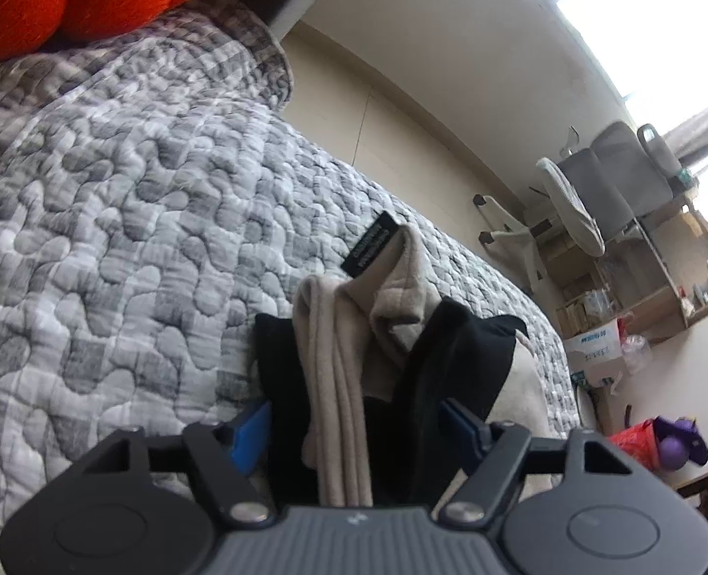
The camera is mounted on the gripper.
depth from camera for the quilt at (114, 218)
Somewhere near 14.4 cm.
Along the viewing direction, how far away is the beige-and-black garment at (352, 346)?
Maybe 15.6 cm.
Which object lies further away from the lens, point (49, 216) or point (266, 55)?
Point (266, 55) is more distant.
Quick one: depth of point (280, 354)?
Looks like 16.5 cm.
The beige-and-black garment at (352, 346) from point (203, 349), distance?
Roughly 6.5 cm.
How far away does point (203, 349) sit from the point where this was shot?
Looks like 14.9 cm.
